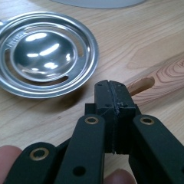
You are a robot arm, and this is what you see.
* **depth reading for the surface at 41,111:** 4 inches
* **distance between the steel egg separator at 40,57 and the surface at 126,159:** 3 inches
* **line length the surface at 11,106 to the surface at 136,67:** 4 inches
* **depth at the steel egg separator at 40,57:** 4 inches
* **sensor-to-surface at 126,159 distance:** 4 inches
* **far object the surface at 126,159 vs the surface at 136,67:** the surface at 136,67
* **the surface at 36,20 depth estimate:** 5 inches
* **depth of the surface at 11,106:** 4 inches
